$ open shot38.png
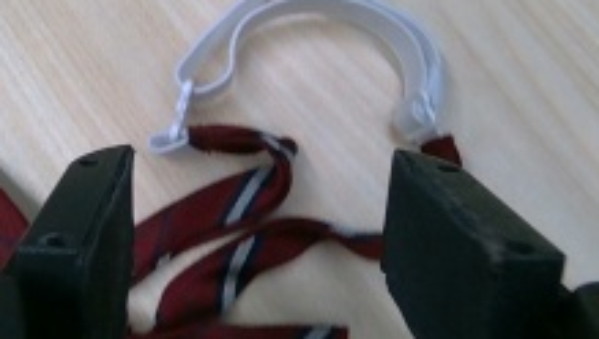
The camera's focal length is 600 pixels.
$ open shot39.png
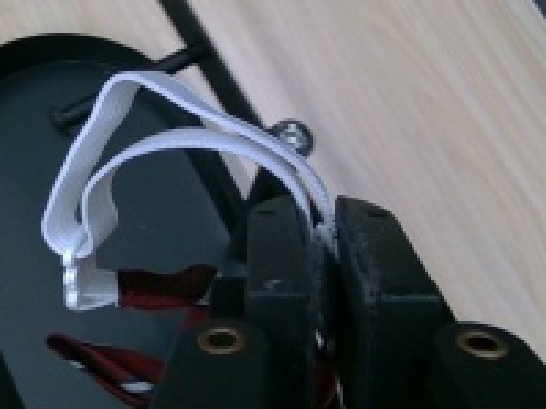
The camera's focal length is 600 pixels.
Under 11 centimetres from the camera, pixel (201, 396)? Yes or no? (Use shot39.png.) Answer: Yes
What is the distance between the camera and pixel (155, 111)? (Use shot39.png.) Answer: Its depth is about 34.6 centimetres.
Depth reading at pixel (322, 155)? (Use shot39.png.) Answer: The camera is 35.6 centimetres from pixel (322, 155).
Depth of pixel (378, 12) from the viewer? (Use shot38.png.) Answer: Around 17.4 centimetres.
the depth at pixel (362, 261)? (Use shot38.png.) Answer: Its depth is about 16.4 centimetres.
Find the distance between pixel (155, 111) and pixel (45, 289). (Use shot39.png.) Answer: Close to 11.7 centimetres.
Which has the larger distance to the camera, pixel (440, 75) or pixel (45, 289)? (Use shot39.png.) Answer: Pixel (440, 75), by depth.
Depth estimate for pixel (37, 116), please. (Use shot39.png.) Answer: Roughly 33.1 centimetres from the viewpoint.
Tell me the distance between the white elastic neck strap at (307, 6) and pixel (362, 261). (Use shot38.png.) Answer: Roughly 7.4 centimetres.
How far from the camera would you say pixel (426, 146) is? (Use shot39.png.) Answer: It's roughly 36.9 centimetres from the lens.
